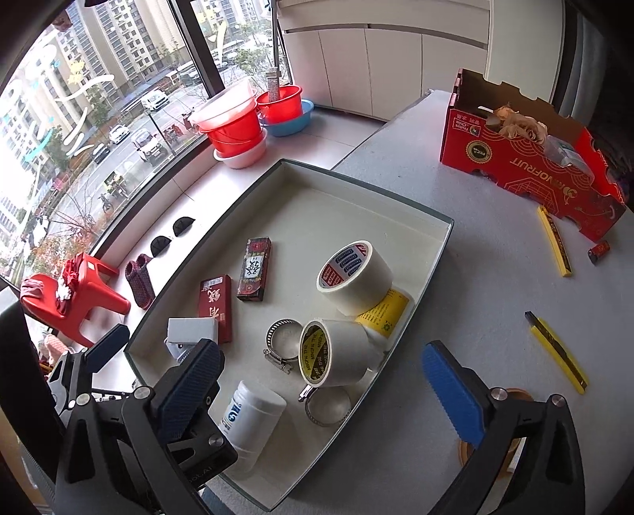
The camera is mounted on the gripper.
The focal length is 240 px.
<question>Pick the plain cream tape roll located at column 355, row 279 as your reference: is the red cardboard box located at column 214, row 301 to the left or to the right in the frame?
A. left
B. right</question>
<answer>A.</answer>
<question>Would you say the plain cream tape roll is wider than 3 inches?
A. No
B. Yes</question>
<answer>A.</answer>
